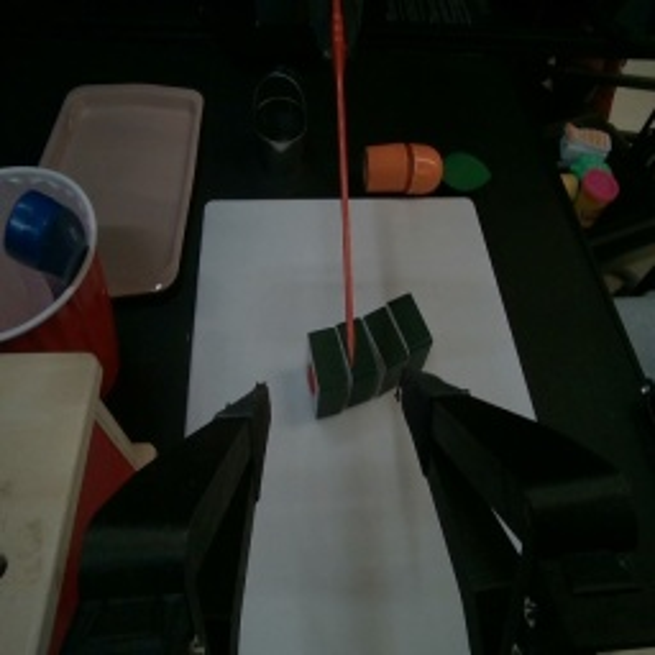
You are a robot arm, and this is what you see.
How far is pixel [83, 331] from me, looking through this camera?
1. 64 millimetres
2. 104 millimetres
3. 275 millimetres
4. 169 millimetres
3.
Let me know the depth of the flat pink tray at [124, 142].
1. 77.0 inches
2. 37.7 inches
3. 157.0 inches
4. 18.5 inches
4.
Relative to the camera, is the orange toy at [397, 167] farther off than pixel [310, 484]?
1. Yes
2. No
1.
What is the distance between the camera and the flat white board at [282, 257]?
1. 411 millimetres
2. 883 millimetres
1.
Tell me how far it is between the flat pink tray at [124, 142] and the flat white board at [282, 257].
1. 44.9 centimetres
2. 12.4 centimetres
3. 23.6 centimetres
3.
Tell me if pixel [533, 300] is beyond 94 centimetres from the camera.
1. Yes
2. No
2.
